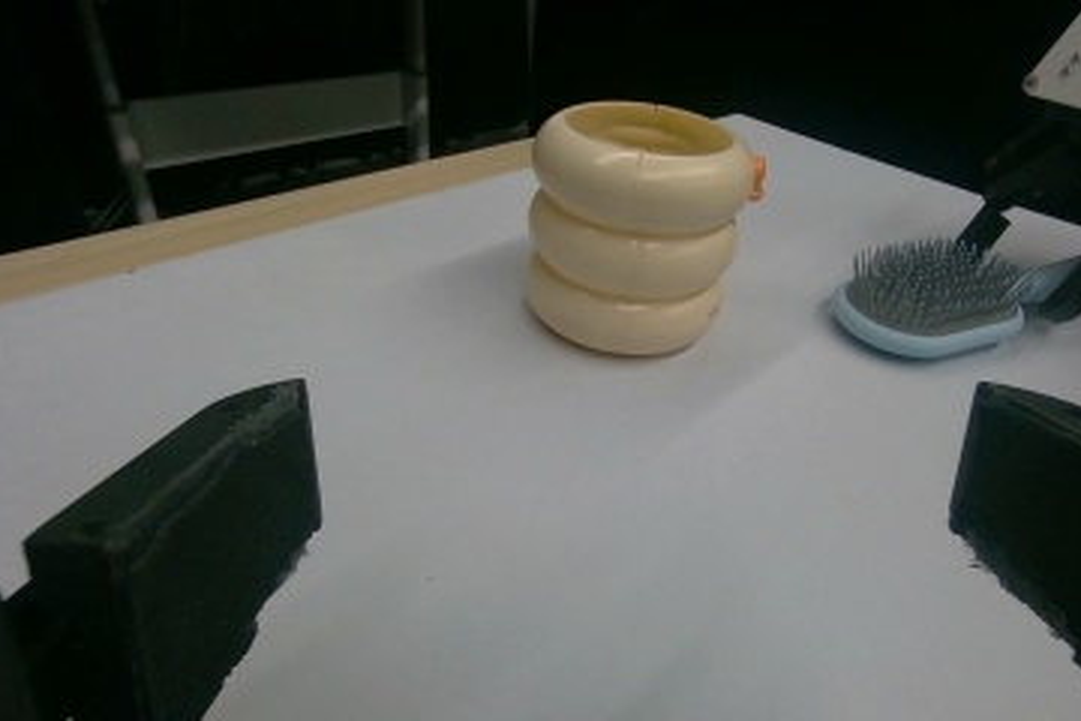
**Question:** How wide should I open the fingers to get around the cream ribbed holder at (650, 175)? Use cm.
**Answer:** It measures about 9.6 centimetres.

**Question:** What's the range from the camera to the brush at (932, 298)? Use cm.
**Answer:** Its depth is about 35.3 centimetres.

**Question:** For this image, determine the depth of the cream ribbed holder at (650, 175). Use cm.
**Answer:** 26.6 centimetres, roughly.

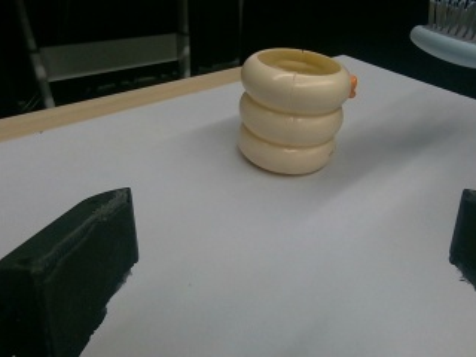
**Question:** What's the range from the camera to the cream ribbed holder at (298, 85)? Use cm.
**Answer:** Its depth is about 26.6 centimetres.

